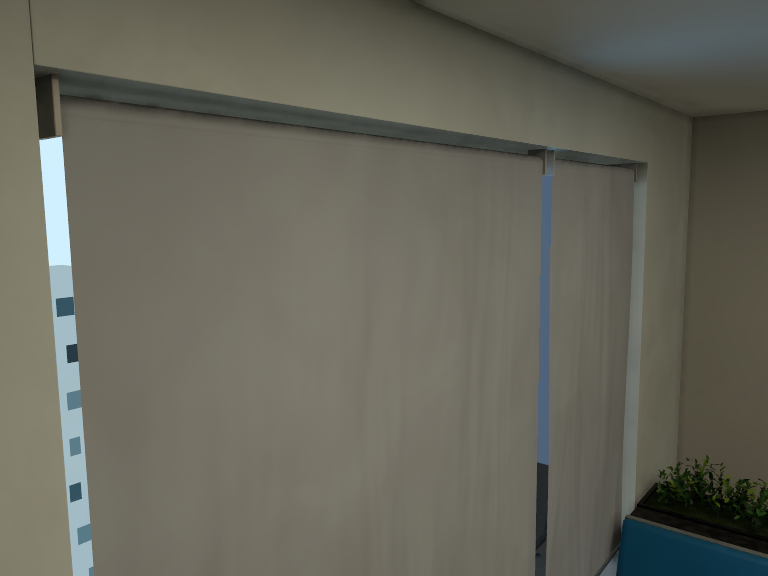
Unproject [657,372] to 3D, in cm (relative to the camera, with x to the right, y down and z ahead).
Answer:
(125.4, 38.7, 291.0)

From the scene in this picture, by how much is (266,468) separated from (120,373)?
349 millimetres

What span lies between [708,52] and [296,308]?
1420 mm

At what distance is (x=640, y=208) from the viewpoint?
262.8 cm

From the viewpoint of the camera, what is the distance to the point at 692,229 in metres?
3.14

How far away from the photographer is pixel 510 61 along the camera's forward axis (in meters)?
1.65

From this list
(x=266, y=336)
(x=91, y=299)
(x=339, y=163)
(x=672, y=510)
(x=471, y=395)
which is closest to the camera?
(x=91, y=299)

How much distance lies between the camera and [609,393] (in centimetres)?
252.3

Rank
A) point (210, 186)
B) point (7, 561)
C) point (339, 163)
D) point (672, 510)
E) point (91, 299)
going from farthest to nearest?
point (672, 510) > point (339, 163) > point (210, 186) > point (91, 299) > point (7, 561)

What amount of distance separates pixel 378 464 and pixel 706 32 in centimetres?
131.9

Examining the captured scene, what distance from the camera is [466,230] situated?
5.290ft

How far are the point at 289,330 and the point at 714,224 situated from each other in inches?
103.83

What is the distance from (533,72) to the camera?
69.03 inches

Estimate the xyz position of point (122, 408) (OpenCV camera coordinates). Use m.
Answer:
(-0.377, 0.174, 0.916)

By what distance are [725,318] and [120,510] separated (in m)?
2.98

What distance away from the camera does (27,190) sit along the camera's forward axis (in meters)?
0.76

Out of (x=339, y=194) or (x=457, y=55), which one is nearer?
(x=339, y=194)

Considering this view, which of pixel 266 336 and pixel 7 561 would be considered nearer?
pixel 7 561

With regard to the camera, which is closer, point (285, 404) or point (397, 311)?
point (285, 404)

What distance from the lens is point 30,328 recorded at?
772mm

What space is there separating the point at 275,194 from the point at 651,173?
203.1cm

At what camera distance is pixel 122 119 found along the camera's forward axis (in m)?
0.89

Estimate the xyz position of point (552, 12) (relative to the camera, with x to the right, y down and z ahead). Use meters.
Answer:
(0.371, -0.607, 1.399)
